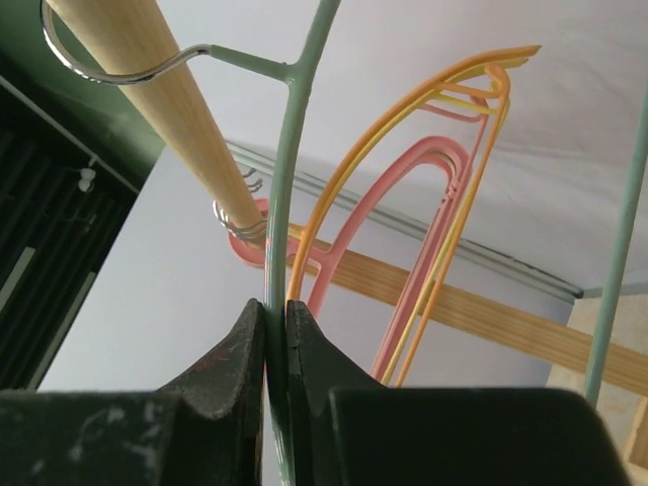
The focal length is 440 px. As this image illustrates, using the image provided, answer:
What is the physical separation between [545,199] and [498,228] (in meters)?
0.166

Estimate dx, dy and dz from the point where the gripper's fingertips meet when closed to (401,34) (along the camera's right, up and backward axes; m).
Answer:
(0.094, 0.237, -0.312)

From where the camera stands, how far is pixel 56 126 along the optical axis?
2.089m

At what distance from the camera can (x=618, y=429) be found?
25.31 inches

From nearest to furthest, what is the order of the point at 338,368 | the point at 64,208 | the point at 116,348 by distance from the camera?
the point at 338,368 < the point at 116,348 < the point at 64,208

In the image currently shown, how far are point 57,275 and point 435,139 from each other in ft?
9.598

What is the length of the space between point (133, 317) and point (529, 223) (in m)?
0.789

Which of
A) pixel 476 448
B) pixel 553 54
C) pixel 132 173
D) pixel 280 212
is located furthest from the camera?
pixel 132 173

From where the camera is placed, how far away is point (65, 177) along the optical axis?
8.350 feet

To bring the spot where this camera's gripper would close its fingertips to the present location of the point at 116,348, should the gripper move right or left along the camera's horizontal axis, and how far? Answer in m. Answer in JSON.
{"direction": "left", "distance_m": 0.426}

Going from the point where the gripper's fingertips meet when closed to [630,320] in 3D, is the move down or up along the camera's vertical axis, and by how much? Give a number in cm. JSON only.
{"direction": "down", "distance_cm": 10.1}

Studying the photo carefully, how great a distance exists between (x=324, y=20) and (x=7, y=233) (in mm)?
2765

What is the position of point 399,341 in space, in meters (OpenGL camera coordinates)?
(0.081, -0.108, -0.485)

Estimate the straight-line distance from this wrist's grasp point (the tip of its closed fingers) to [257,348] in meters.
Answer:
0.053

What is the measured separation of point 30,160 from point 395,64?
99.93 inches

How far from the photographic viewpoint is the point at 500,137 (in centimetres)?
55.6

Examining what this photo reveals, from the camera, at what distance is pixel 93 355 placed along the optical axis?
892 millimetres

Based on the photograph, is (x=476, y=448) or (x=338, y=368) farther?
(x=338, y=368)

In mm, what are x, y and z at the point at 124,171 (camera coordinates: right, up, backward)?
(-1332, 474, -2821)

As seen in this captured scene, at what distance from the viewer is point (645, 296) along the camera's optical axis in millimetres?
708

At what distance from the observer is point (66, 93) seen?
200.4 centimetres

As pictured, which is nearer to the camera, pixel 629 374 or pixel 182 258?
pixel 629 374

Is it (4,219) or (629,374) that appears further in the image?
(4,219)

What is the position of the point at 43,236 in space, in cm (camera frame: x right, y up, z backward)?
(-169.4, 3.9, -251.0)

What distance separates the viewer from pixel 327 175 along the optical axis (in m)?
0.934

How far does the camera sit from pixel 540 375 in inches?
35.77

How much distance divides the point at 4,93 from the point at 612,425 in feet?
7.882
